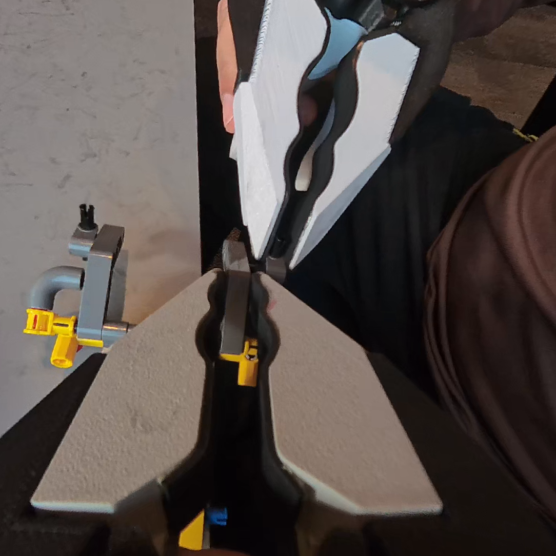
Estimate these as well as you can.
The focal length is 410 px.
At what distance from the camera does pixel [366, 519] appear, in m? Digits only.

0.061

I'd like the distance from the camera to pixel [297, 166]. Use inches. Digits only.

8.7

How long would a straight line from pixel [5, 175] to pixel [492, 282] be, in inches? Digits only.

11.0

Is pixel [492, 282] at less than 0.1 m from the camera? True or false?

False

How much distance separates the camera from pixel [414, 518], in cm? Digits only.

6.2

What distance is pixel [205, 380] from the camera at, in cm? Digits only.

8.6

